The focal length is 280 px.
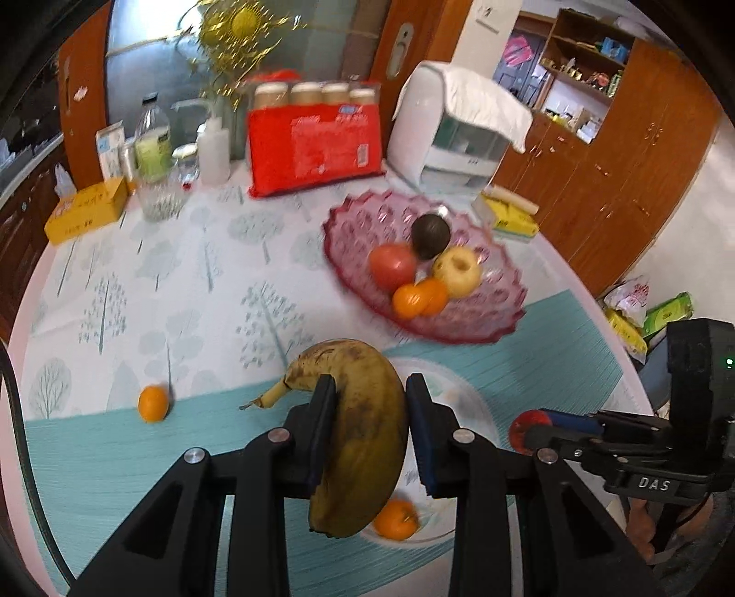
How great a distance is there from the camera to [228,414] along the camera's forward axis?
9.14 inches

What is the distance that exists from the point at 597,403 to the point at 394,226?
457mm

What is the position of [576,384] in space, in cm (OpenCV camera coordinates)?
(33.9, 11.8, 35.2)

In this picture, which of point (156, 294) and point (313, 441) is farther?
point (156, 294)

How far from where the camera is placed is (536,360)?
14.27 inches

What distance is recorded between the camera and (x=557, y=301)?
46.8 cm

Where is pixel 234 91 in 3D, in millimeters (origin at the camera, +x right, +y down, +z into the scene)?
(-274, -459, 409)

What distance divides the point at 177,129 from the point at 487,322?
632 mm

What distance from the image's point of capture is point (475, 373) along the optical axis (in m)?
0.326

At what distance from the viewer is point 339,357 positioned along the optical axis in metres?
0.131

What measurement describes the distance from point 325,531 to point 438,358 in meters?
0.270

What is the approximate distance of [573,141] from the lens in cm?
125.6

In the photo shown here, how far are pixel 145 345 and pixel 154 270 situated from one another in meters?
0.120

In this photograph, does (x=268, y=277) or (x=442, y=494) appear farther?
(x=268, y=277)

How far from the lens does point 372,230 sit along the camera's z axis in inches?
15.73

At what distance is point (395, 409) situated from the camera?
103 mm

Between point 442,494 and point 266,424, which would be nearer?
point 442,494
